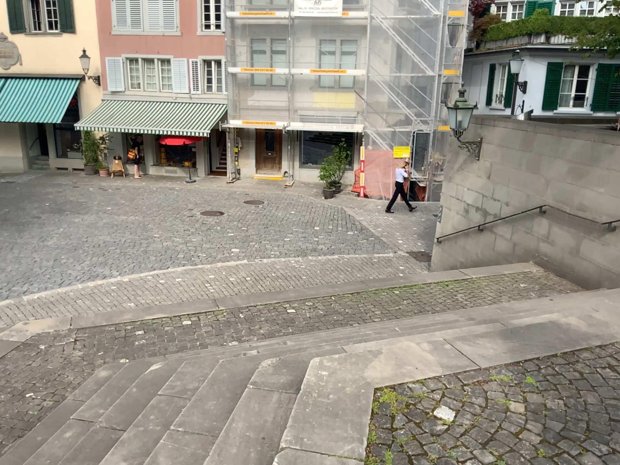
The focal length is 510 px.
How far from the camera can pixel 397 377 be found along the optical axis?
2.58m

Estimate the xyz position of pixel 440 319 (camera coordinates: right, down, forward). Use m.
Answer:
(0.94, 0.60, 3.54)

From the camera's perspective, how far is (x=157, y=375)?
3.52 m

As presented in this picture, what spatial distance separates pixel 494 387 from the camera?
2541 millimetres

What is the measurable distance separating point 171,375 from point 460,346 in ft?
6.11

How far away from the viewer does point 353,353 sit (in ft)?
9.18

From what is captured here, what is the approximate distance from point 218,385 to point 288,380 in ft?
1.63

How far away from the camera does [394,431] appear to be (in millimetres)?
2186

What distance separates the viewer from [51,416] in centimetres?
369

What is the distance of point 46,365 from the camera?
4.85 meters

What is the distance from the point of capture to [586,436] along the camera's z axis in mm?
2199

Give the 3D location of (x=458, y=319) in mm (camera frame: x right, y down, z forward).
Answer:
(1029, 585, 3436)

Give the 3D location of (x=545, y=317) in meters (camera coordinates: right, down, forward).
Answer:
(1.59, 0.56, 3.38)

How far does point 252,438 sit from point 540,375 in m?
1.51

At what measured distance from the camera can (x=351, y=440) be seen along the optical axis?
209cm
